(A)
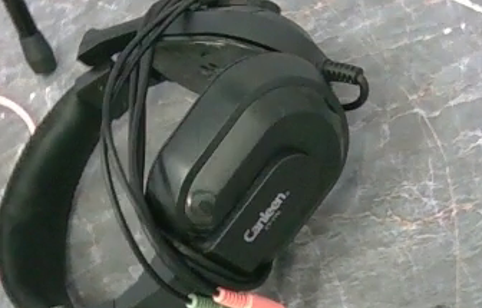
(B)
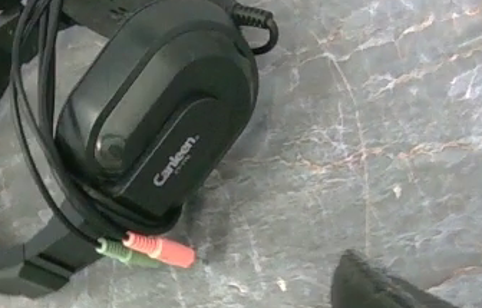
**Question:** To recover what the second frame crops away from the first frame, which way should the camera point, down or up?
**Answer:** Up

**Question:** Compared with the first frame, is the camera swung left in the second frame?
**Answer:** No

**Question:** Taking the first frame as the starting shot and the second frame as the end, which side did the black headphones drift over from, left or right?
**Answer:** Right

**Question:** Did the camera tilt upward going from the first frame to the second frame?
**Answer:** No

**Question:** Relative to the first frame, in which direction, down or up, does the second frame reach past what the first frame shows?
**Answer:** Down

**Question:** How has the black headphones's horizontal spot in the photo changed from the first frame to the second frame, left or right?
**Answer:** Left

